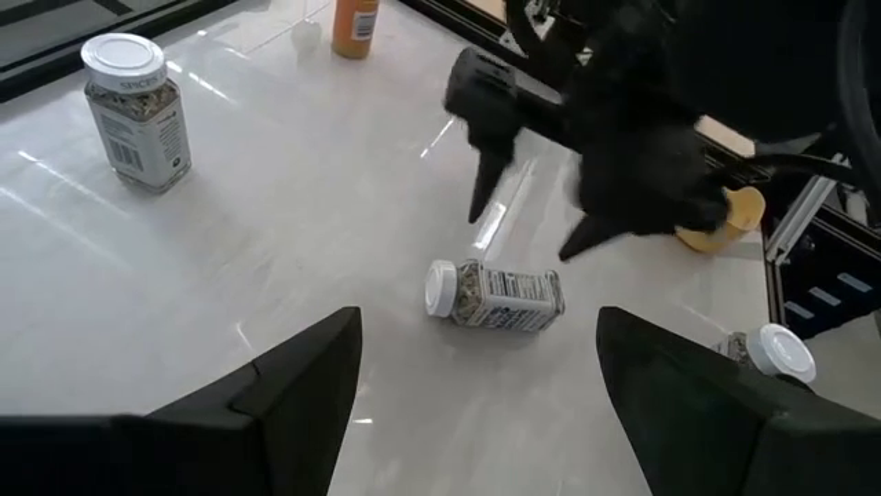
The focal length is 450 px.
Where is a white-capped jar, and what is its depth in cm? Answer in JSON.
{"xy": [132, 94], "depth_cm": 28.4}
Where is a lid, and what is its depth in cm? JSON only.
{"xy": [124, 59], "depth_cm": 27.8}
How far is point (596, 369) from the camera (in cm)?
38.9
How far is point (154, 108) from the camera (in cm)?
30.1
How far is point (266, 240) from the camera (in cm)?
36.1
